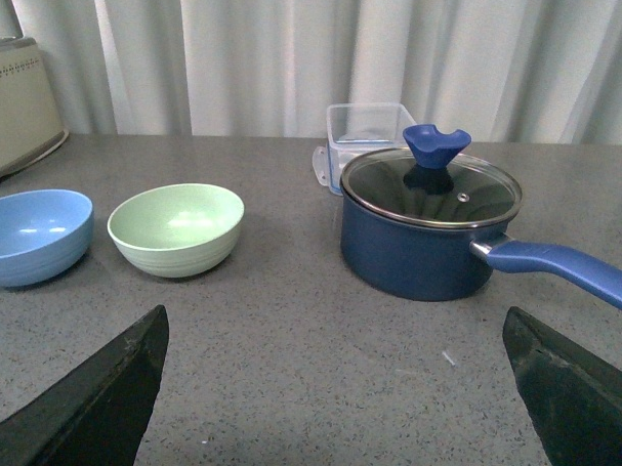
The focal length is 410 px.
Query: lateral delta fingertips to the green bowl at (174, 230)
Give it in inches.
Result: 5.7 inches left
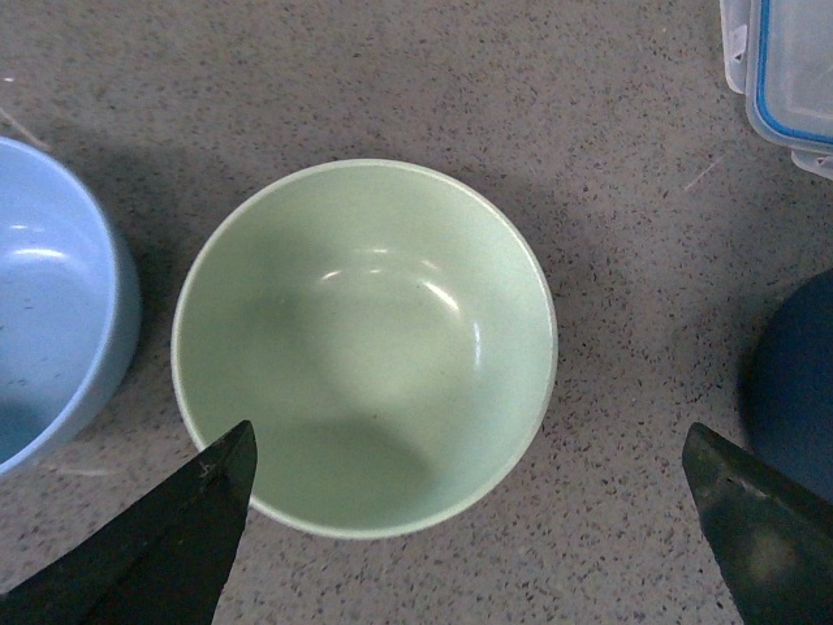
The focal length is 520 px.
Query: lateral delta fingertips to the blue bowl at (70, 309)
Give it in inches.
Result: 6.5 inches left
